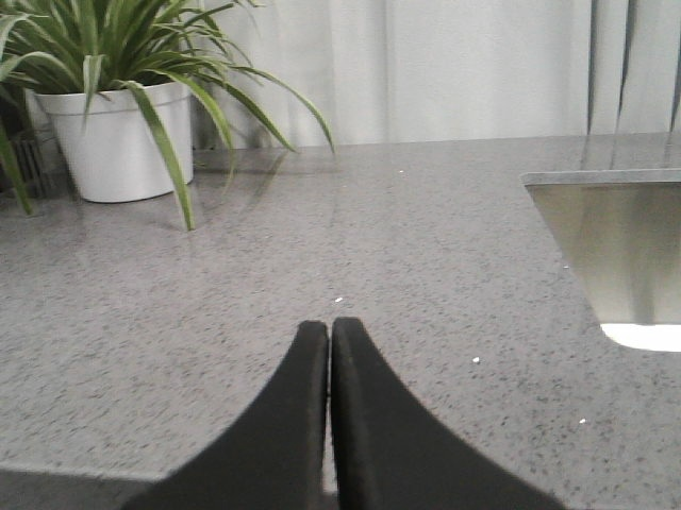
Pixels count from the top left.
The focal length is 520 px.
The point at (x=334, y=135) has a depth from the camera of 81 centimeters.
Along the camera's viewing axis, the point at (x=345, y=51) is 75 centimeters out.
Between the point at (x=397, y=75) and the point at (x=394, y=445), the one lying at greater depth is the point at (x=397, y=75).
